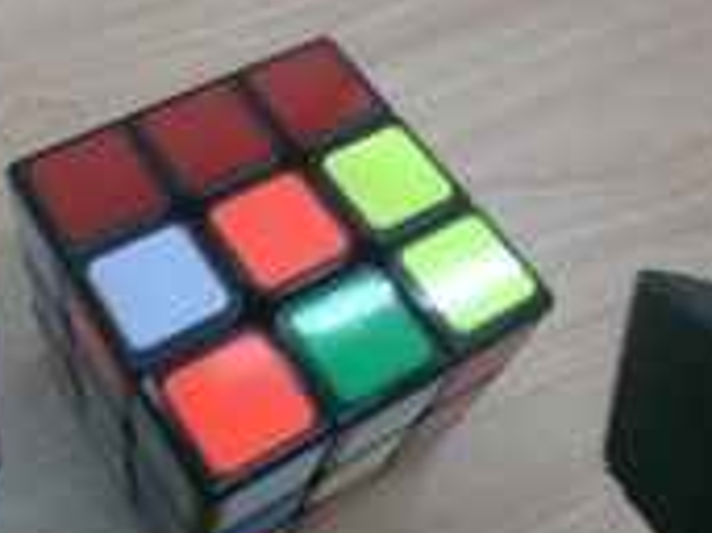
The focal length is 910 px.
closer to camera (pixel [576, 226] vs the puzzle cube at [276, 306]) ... The puzzle cube at [276, 306].
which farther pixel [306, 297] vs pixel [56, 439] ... Pixel [56, 439].
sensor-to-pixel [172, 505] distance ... 12.2 centimeters.
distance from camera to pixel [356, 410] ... 11.3 centimeters.
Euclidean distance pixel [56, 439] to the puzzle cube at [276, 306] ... 6.6 centimeters.
